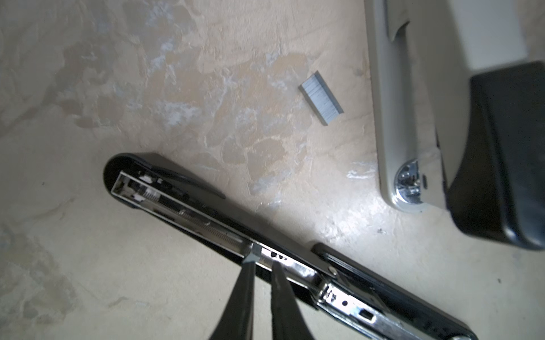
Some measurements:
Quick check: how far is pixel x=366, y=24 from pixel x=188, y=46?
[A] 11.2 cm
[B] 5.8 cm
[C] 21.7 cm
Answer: A
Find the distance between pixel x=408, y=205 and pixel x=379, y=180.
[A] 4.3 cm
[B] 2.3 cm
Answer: B
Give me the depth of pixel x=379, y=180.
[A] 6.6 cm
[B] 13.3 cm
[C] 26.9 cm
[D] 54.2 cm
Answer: B
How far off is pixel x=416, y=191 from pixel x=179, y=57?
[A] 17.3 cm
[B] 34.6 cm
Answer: A
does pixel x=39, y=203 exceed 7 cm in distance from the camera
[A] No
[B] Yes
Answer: B
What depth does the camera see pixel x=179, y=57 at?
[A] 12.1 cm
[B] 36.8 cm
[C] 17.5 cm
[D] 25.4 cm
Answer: A
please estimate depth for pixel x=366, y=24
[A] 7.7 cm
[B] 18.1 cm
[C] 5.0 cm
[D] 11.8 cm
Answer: D
